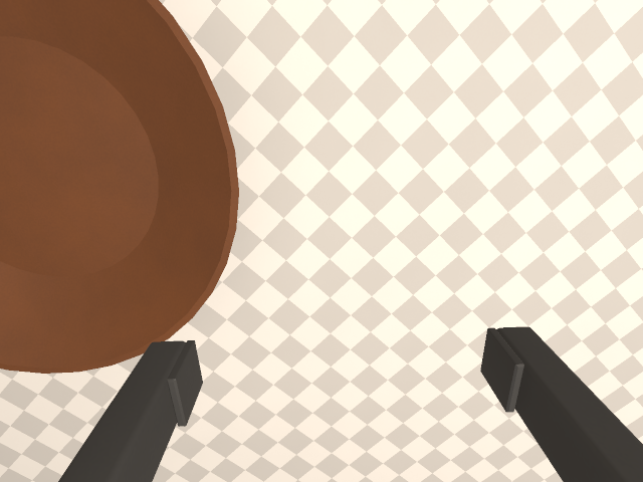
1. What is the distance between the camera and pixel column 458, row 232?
I'd say 17.2 cm.
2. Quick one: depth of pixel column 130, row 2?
It's roughly 11.7 cm from the lens.
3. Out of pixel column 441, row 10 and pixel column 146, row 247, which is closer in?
Pixel column 441, row 10 is closer to the camera.
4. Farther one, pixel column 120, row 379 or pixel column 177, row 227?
That's pixel column 120, row 379.
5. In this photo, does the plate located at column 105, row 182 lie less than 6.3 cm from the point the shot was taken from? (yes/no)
No
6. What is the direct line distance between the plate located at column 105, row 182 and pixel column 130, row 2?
Just about 7.1 cm.
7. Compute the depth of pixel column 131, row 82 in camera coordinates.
Close to 13.8 cm.
